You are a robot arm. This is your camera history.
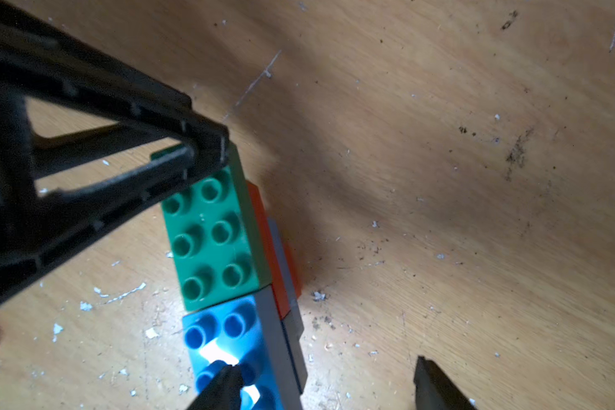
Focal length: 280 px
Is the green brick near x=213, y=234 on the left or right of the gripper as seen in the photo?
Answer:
left
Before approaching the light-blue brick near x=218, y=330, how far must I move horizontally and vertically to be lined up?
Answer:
39 millimeters left; 3 millimeters up
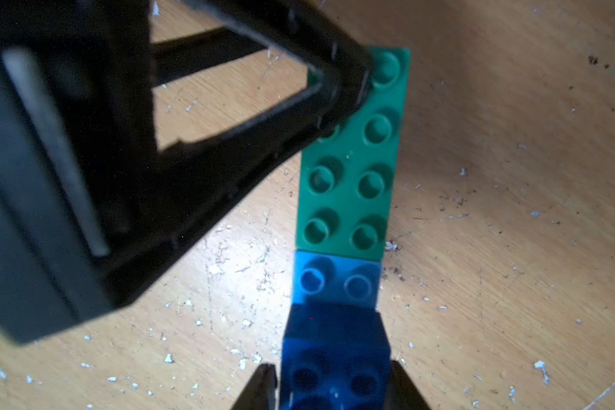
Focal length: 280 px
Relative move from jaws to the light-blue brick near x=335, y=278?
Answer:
5 millimeters right; 27 millimeters up; 16 millimeters forward
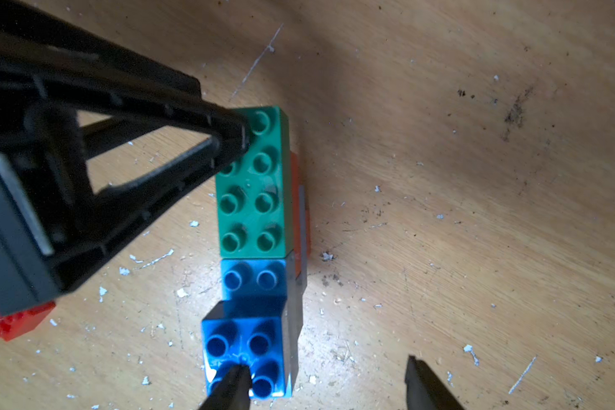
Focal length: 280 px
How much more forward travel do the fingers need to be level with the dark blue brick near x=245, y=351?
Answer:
13 millimeters
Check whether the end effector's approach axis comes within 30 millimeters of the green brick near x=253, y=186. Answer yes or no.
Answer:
no
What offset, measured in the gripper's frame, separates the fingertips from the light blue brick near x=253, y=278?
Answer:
30 millimeters left; 9 millimeters up; 39 millimeters forward
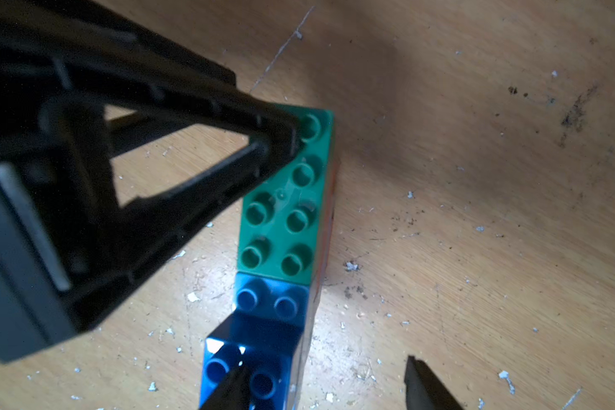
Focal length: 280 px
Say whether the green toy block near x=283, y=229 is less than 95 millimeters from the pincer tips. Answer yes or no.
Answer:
yes
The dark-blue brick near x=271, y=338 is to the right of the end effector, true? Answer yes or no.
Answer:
no
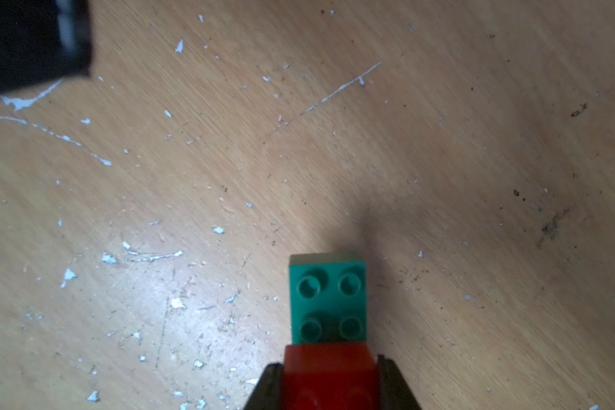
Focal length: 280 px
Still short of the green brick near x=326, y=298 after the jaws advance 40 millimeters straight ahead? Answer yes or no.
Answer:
no
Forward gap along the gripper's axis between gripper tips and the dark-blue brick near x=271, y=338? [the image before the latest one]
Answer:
9 millimeters
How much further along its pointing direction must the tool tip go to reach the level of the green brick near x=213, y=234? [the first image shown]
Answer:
33 millimeters
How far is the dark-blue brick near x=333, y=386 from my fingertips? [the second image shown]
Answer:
12 millimeters
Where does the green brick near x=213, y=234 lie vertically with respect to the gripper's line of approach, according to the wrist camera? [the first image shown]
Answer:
34 millimeters up
